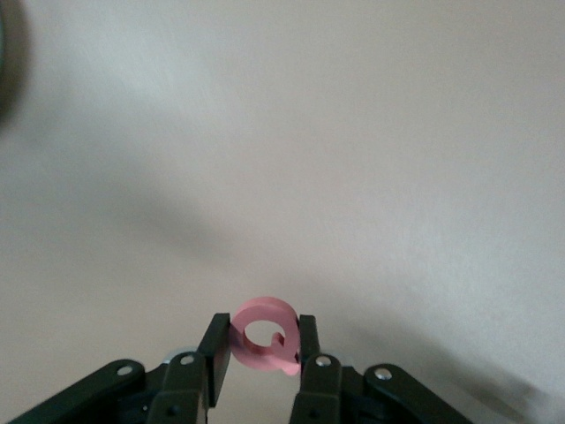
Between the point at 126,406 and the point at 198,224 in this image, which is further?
the point at 198,224

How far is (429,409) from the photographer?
9.3cm

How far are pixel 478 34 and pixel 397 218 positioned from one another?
16.7 centimetres

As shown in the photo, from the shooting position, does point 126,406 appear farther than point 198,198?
No

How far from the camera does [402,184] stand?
290mm

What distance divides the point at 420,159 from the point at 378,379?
22.4cm

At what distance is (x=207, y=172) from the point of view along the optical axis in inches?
11.22

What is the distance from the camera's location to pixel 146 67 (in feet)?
0.911

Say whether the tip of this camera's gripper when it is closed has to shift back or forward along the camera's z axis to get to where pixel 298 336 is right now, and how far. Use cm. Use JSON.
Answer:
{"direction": "back", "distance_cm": 1.8}

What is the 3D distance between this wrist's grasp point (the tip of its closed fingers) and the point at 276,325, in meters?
0.135

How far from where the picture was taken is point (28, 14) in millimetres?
272

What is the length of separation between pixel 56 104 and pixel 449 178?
0.333 meters

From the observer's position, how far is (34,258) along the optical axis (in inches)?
11.29

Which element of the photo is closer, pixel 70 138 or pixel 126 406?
pixel 126 406

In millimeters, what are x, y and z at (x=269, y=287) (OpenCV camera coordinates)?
(-13, 61, 293)

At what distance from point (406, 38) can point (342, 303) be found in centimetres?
22.9

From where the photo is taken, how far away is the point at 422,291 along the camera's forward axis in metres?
0.297

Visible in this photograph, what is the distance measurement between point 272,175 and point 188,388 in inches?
8.16

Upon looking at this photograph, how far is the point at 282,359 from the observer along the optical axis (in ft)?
0.490

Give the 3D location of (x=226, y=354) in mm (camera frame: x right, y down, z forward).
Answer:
(-26, 62, 151)

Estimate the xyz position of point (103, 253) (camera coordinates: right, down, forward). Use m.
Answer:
(-0.154, 0.032, 0.288)

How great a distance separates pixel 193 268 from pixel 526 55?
1.092 ft

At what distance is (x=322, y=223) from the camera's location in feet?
0.953

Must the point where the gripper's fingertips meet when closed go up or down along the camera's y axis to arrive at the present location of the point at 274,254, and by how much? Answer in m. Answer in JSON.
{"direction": "up", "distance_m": 0.029}

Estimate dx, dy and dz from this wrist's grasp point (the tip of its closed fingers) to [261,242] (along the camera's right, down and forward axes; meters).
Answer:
(-0.010, -0.040, 0.126)
